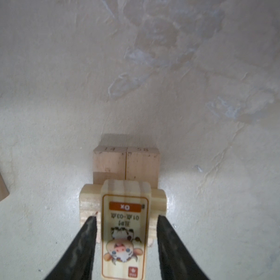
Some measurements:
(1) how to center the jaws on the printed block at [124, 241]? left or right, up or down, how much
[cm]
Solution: 0.1 cm left, 0.9 cm down
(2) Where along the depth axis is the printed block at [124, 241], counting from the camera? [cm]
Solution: 9.6 cm
